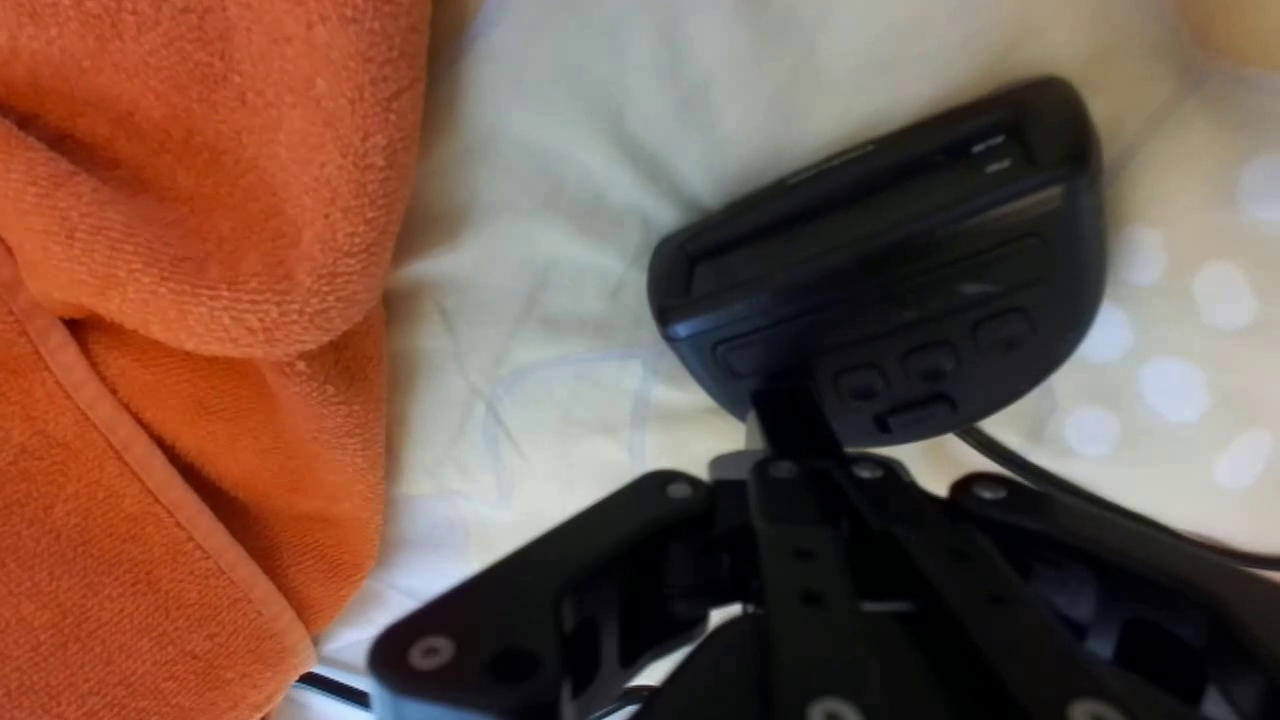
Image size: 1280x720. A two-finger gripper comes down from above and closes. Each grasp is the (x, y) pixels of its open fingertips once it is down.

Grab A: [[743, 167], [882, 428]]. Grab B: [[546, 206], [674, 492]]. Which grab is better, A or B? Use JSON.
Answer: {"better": "A", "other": "misses"}

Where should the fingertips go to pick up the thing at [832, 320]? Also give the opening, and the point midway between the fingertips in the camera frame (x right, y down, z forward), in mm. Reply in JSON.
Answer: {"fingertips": [[931, 70], [1019, 407]], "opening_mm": 84, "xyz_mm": [74, -24, 162]}

